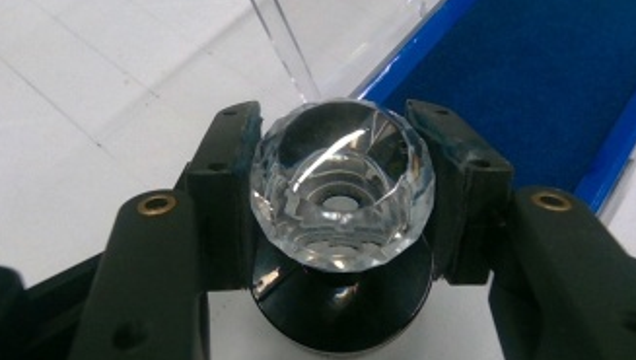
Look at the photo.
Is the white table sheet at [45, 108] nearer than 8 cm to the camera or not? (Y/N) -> N
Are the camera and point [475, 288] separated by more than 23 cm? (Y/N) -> N
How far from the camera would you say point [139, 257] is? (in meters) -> approx. 0.064 m
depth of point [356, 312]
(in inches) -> approx. 4.2 in
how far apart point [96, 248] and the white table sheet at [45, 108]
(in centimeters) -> approx. 7.2 cm
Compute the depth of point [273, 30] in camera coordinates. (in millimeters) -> approx. 188 mm
